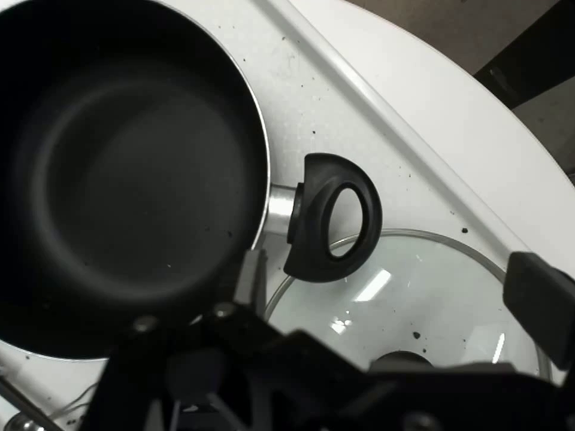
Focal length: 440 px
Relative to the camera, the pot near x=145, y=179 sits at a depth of 15.9 in.
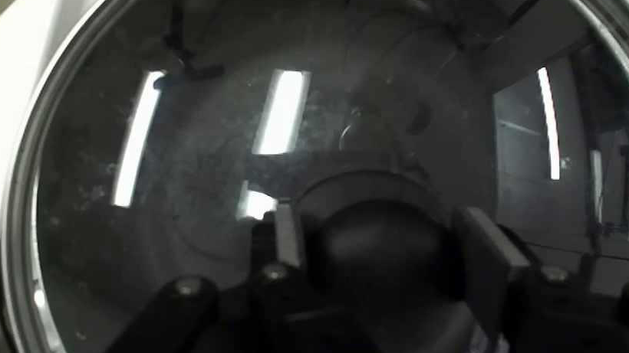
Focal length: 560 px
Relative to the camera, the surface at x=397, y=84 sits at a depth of 8.4 in.
